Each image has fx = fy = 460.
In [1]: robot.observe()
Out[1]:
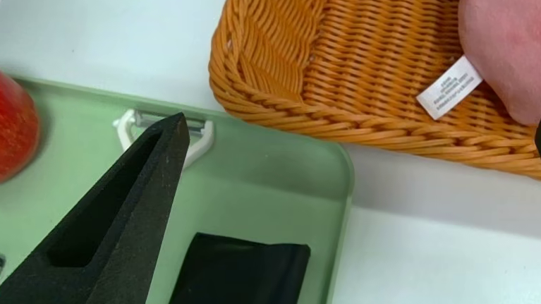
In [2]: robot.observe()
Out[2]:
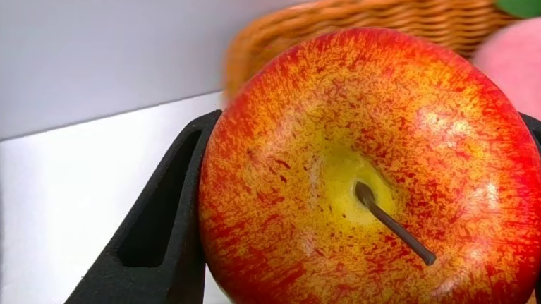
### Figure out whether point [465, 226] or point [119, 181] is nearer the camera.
Point [465, 226]

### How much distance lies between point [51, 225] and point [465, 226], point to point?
Around 14.8 inches

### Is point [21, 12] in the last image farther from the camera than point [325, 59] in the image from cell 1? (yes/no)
No

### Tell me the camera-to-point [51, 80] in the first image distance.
Around 14.2 inches

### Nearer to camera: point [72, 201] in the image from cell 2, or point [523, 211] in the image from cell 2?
Point [523, 211] in the image from cell 2

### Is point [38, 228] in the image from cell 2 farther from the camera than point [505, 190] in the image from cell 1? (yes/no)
Yes

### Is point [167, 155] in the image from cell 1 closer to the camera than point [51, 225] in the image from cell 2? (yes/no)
Yes

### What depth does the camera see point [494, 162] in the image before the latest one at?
Around 8.1 inches

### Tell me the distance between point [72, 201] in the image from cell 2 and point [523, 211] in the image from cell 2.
Around 14.7 inches

